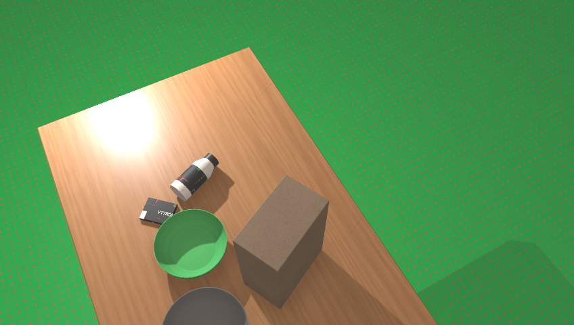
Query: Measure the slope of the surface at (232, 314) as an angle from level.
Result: roughly 36°
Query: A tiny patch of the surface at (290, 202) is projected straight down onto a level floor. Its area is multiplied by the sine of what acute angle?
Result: roughly 90°
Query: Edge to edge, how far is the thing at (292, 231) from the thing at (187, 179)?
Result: roughly 18.1 cm
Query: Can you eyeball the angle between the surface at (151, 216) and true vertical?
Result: roughly 89°
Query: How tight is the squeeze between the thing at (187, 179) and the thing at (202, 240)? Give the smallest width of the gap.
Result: roughly 3.2 cm
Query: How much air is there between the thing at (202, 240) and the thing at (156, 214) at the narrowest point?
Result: roughly 1.4 cm
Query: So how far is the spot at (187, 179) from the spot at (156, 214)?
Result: roughly 8.8 cm
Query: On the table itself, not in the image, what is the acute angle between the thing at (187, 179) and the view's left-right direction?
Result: roughly 52°
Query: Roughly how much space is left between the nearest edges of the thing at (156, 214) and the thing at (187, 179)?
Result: roughly 1.4 cm
